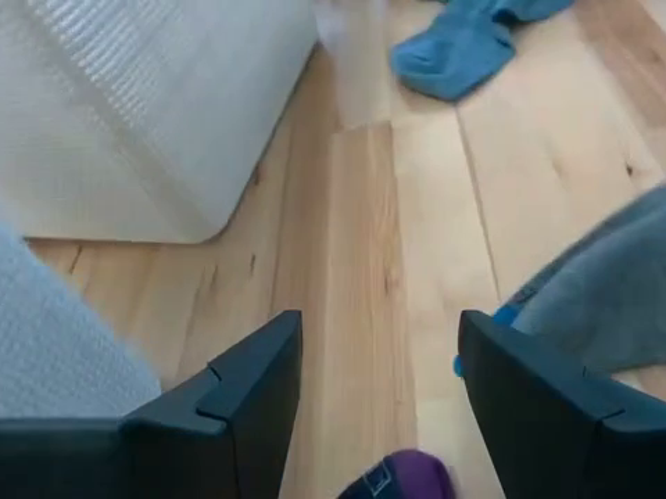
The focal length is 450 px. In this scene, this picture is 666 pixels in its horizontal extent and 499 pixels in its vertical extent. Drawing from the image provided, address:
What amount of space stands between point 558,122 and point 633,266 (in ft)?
0.396

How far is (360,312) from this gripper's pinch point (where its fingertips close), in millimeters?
127

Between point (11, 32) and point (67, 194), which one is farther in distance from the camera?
point (67, 194)

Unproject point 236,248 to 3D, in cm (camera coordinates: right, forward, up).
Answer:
(-6.4, 29.9, 0.0)

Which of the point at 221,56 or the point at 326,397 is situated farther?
the point at 221,56

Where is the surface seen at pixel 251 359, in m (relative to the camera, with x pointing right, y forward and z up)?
(-0.014, 0.077, -0.019)

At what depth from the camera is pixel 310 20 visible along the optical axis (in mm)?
411

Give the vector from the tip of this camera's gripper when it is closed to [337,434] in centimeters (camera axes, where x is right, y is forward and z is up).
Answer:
(-1.0, 9.2, -6.3)

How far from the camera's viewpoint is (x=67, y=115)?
0.212 metres

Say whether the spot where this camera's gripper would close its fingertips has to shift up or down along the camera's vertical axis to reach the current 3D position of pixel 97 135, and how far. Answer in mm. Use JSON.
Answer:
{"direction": "up", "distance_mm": 76}

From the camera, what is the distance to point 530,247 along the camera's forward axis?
222 millimetres

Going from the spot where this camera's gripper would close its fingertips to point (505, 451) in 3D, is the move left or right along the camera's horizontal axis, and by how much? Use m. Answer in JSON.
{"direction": "right", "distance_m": 0.020}

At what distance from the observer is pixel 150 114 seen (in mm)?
235

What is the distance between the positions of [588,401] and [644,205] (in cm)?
16.8

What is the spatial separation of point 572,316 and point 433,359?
2.44 inches

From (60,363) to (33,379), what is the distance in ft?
0.048

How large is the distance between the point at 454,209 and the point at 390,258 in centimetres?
4.6

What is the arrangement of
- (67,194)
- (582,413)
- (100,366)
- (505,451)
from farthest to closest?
(67,194)
(100,366)
(505,451)
(582,413)

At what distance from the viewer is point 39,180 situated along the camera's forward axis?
0.276 m

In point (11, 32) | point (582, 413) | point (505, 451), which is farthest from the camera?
point (11, 32)

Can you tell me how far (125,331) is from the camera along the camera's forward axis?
0.948 feet

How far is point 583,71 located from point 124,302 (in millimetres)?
339

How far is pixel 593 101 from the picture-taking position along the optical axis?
26.5cm

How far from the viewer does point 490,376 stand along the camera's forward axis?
0.087m

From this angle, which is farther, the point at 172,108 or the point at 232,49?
the point at 232,49

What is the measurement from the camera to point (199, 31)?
263mm

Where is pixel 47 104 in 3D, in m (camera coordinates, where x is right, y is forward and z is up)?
(-0.131, 0.208, 0.067)
